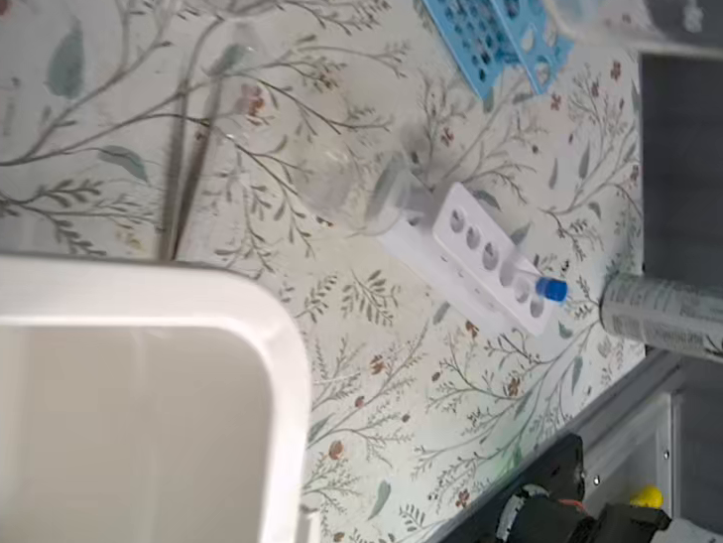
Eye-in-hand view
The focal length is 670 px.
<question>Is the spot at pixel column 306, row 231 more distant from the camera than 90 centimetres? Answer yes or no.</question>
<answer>No.</answer>
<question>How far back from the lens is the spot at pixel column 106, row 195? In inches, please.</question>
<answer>12.3 inches.</answer>
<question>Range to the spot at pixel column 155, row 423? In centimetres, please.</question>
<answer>21.5 centimetres.</answer>
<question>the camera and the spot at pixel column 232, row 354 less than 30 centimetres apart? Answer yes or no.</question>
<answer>Yes.</answer>
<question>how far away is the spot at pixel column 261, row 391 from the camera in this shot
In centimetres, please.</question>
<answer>17.7 centimetres.</answer>
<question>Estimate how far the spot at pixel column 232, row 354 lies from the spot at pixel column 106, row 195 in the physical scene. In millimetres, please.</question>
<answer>167 millimetres.</answer>
